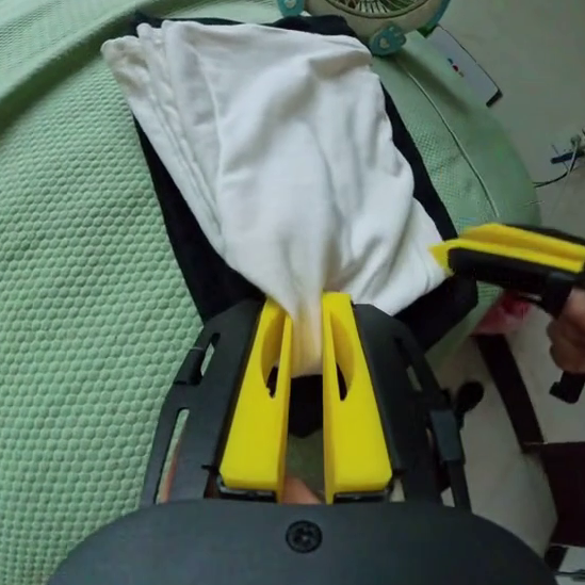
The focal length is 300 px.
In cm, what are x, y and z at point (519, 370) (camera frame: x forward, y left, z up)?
(94.1, -89.8, -29.8)

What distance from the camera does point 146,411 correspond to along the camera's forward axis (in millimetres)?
159

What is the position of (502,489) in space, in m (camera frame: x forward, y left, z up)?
(0.923, -0.919, -0.861)

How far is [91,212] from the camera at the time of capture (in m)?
0.18

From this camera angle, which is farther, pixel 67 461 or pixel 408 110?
pixel 408 110

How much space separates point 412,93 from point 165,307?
47.7 cm

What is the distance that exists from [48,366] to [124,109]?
20.5 cm

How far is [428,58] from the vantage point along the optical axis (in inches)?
19.42

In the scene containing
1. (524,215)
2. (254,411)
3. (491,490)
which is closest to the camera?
(254,411)

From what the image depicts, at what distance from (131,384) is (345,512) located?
15.7 cm

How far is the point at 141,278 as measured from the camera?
0.590 ft

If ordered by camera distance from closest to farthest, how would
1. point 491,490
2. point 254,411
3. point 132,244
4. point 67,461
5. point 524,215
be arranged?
point 254,411 < point 67,461 < point 132,244 < point 524,215 < point 491,490

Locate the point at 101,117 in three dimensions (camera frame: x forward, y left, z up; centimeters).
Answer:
(19.4, 15.8, 14.5)

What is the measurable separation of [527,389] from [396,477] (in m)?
1.30

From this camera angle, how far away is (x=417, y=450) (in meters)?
0.06

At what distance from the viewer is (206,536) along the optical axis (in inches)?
1.72

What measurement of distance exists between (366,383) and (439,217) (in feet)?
0.94

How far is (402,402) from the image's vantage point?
0.08m

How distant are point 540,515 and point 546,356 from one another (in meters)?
1.02

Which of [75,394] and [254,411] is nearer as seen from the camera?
[254,411]

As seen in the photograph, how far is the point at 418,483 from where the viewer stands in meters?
0.06

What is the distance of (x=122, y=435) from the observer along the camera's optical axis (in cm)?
14.9

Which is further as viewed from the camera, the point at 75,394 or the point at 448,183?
the point at 448,183
